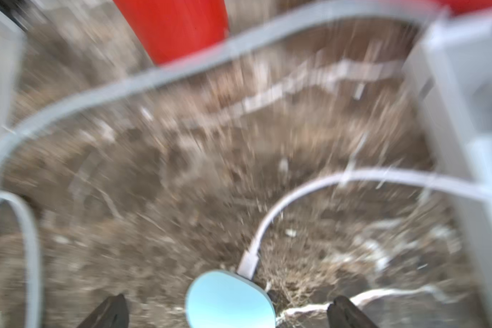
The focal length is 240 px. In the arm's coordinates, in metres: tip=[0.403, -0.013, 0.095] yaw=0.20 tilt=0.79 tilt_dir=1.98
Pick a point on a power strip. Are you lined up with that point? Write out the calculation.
Power strip: at (471, 79)
Spot straight below the gripper: (246, 286)
Gap right in the picture ~ 0.146 m
Gap up in the picture ~ 0.116 m
Picture right, in the arm's axes = (cos(yaw), sin(yaw)) = (cos(0.20), sin(0.20)) = (0.980, 0.199)
Picture up, in the arm's axes = (-sin(yaw), cos(yaw)) = (-0.199, 0.980)
Move = gap right * picture right + gap up * picture up = 0.146 * (0.980, 0.199) + 0.116 * (-0.199, 0.980) = (0.120, 0.143) m
New position = tip + move = (0.403, -0.013) + (0.120, 0.143) = (0.523, 0.130) m
Distance to move = sqrt(0.120**2 + 0.143**2) = 0.187 m
Lined up (within 0.02 m)? 0.187 >= 0.02, so no
